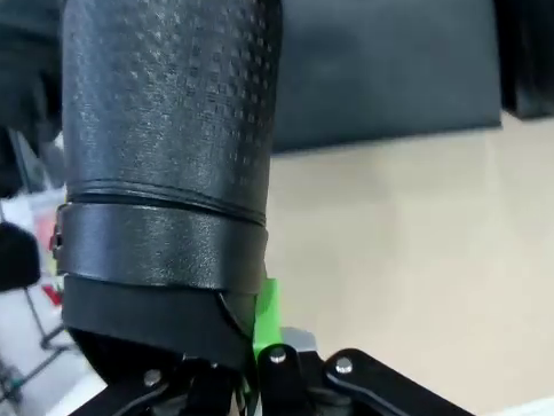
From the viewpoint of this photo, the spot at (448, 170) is 384 millimeters away.
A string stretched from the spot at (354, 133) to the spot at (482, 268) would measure 209 millimeters.
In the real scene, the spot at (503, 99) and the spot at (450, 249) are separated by 160 millimeters, point to point.
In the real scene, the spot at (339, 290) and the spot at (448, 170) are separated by 166 millimeters, point to point.
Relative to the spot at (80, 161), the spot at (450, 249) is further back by 301 millimeters.
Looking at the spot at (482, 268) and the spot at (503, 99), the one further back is the spot at (482, 268).
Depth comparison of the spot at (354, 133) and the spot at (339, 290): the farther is the spot at (339, 290).
